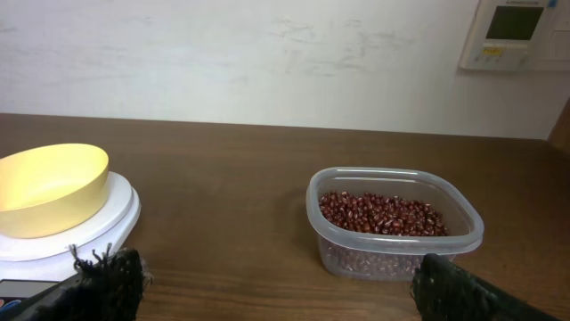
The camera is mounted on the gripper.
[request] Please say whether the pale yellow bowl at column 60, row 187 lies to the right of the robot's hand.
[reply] No.
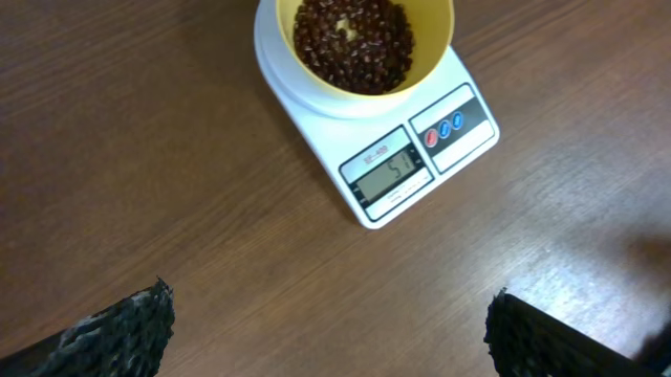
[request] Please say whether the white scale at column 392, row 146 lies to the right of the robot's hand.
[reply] Yes.
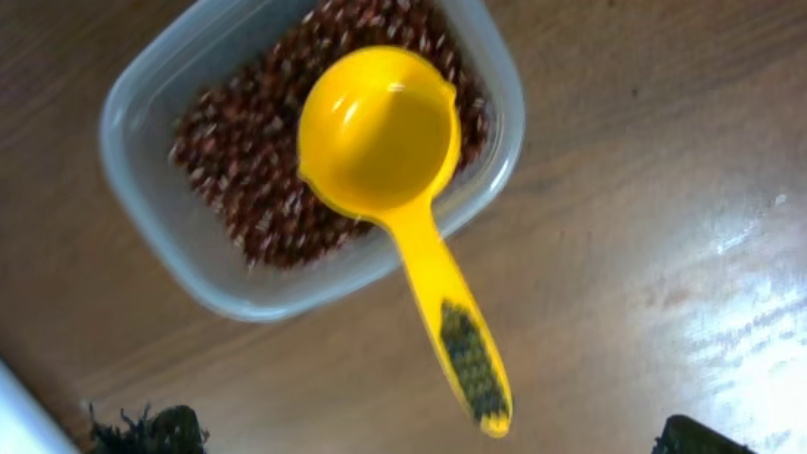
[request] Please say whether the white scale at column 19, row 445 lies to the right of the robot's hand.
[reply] No.
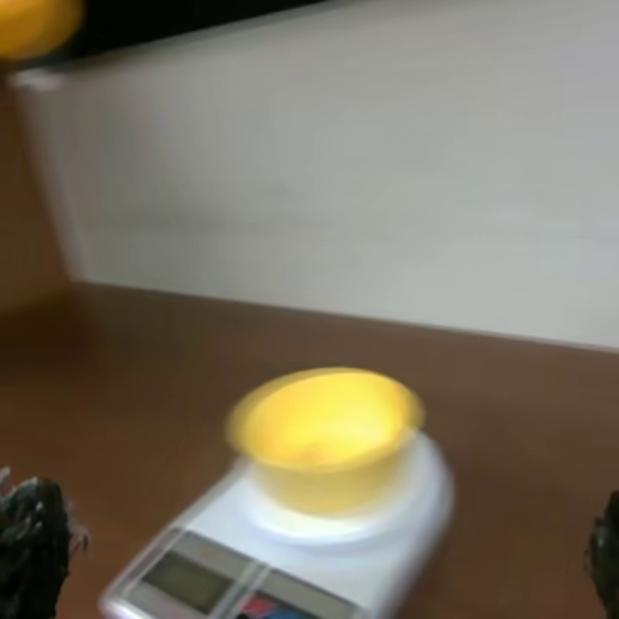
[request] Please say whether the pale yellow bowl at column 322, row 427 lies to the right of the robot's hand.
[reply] No.
